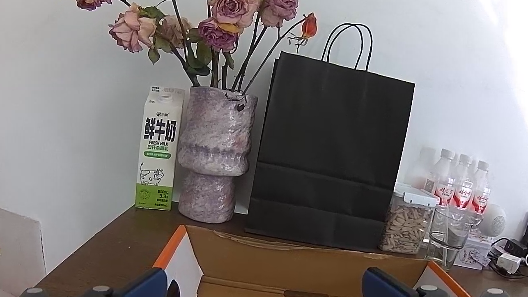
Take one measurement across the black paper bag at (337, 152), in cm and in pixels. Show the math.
Real span ≈ 25.2 cm
Opposite edges: (261, 139), (399, 164)
Span in the image = sqrt((399 - 261)^2 + (164 - 139)^2) = 140 px
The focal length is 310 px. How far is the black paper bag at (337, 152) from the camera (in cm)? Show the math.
Depth = focal length * real span / span in the image = 310 * 25.2 / 140 = 55.8 cm
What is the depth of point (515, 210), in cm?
66.2
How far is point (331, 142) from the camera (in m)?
0.527
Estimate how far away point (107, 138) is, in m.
0.637
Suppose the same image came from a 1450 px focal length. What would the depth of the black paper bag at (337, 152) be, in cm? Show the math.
Depth = focal length * real span / span in the image = 1450 * 25.2 / 140 = 261.0 cm
